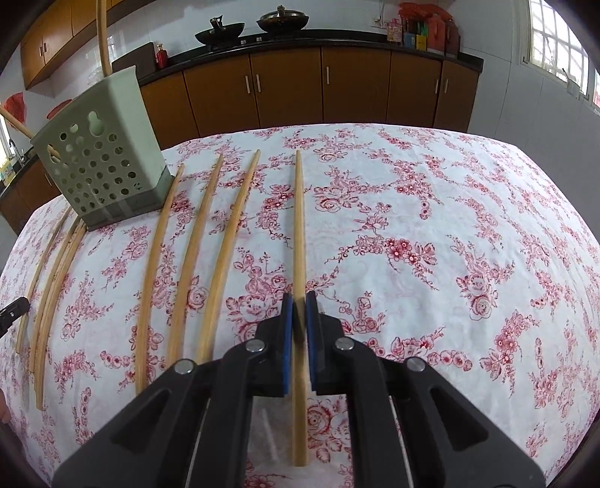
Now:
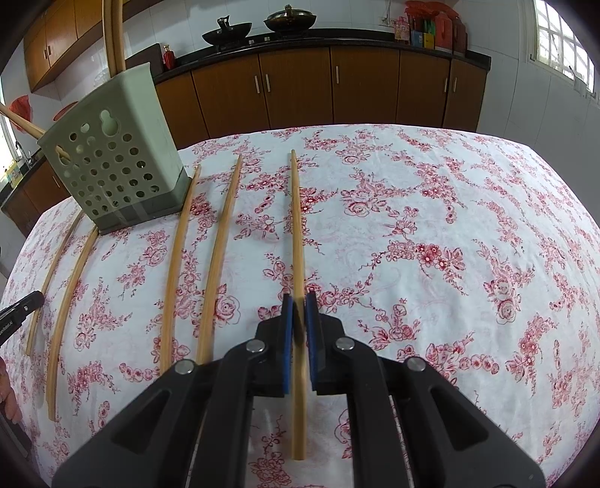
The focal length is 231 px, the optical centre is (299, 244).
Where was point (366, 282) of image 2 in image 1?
[332, 275]
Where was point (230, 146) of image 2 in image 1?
[213, 146]
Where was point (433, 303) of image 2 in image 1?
[401, 296]
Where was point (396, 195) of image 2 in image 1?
[370, 192]
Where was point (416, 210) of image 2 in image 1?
[389, 206]
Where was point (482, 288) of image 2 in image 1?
[455, 283]
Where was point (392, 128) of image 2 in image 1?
[373, 127]
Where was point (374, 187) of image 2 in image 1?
[348, 184]
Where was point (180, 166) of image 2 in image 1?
[163, 164]
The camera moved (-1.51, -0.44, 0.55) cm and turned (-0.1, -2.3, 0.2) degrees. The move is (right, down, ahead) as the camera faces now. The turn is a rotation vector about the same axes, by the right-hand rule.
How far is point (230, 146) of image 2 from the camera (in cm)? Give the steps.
Same point in image 1: (213, 146)
Lens distortion: too large to triangulate
Estimated depth ~ 27.4 cm
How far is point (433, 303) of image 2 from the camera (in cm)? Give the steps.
Same point in image 1: (401, 296)
Lens distortion: too large to triangulate
Estimated depth ~ 12.1 cm
